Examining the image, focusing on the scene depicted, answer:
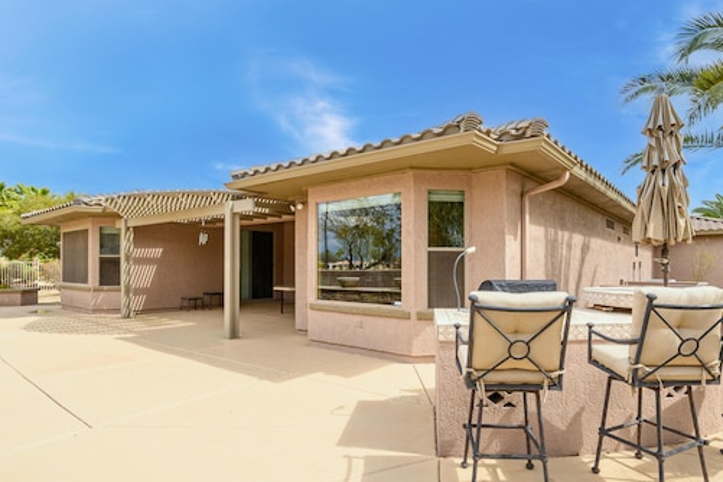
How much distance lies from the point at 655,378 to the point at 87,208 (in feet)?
47.3

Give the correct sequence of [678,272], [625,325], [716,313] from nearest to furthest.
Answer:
[716,313], [625,325], [678,272]

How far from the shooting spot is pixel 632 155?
33.0 feet

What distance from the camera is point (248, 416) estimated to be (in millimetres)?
4573

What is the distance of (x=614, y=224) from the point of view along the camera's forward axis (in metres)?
12.3

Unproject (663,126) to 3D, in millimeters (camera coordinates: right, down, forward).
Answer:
(3824, -1454, 5130)

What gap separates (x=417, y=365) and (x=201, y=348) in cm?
421

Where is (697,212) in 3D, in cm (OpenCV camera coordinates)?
(2145, -179, 2565)

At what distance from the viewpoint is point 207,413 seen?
4.73 metres

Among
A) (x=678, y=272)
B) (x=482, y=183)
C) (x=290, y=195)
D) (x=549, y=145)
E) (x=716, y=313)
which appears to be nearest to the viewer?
(x=716, y=313)

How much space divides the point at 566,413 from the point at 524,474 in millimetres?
586

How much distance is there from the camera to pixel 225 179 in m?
9.12

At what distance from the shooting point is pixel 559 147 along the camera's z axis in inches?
237

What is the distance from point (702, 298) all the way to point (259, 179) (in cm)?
718

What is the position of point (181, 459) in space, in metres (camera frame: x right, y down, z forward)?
(-1.42, 1.74, 3.61)

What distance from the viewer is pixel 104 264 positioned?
14.8 m

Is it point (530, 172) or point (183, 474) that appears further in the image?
point (530, 172)

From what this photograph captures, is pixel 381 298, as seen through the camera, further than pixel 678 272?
No

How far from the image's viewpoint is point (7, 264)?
1948 centimetres

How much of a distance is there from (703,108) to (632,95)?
1265mm

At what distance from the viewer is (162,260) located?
1478cm

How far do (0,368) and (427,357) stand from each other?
6.54 metres
